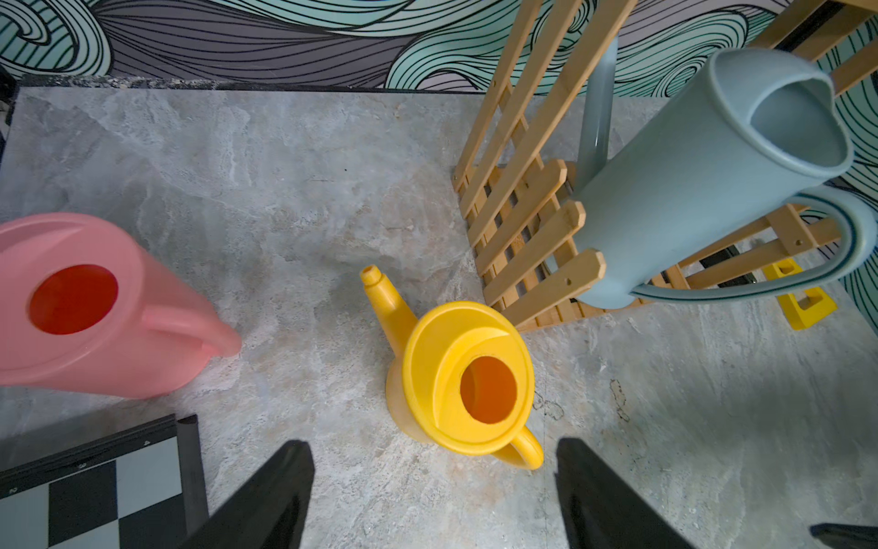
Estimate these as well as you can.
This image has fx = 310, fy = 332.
Does reaching the chessboard seen at (x=117, y=492) mean moving the hand left or right?
=> left
Which is nearer the fingertip pads, the pink container seen at (x=108, y=328) or the yellow container seen at (x=461, y=368)?
=> the yellow container
Seen from my wrist camera, is the chessboard seen at (x=117, y=492) above or below my line, and how far in centimetres? No need to be exact.
=> 12 cm down
From the fingertips, how far forward (along the gripper axis) is the chessboard seen at (x=117, y=492) in centimetres? No need to be exact.
=> 6 cm
